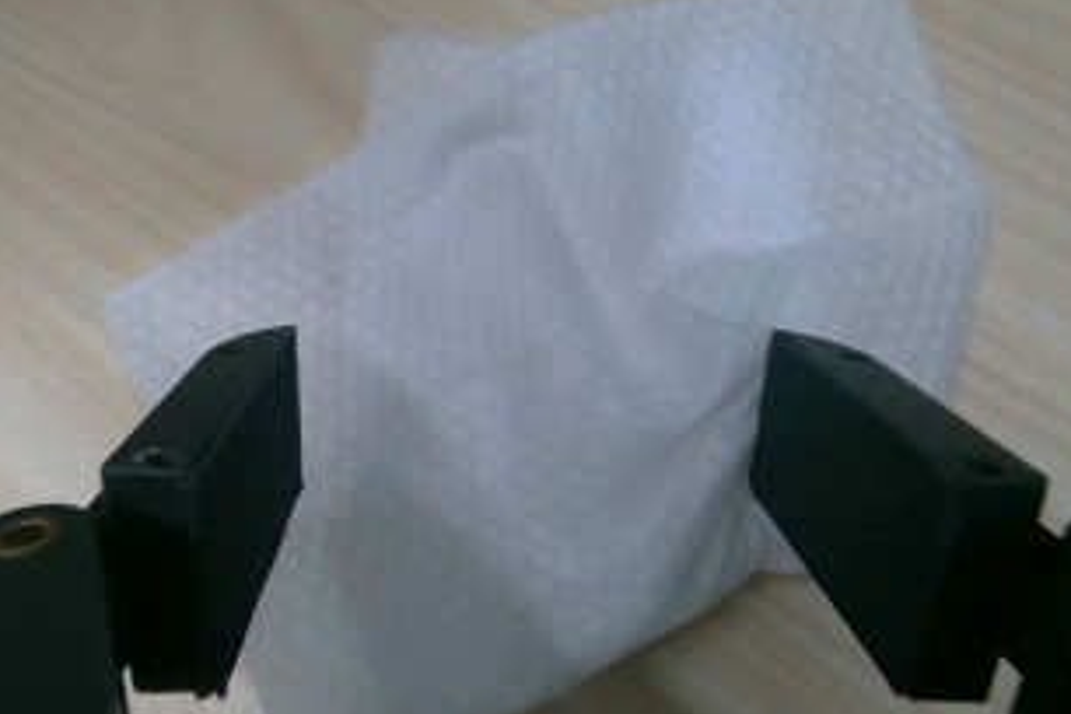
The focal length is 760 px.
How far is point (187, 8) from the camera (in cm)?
14.5
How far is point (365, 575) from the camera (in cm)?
9.0
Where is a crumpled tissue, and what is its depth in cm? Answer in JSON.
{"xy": [589, 411], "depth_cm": 9.4}
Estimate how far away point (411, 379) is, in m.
0.095
